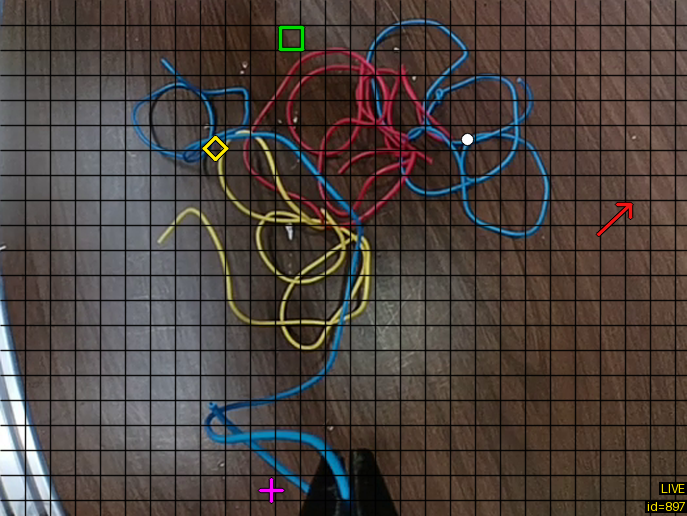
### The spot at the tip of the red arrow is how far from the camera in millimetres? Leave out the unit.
229

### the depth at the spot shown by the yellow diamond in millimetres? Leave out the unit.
230

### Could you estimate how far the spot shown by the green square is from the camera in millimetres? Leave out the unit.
242

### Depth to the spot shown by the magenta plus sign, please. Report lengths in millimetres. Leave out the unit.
202

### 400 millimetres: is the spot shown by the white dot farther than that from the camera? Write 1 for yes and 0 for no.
0

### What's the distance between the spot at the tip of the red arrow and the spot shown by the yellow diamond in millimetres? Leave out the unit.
245

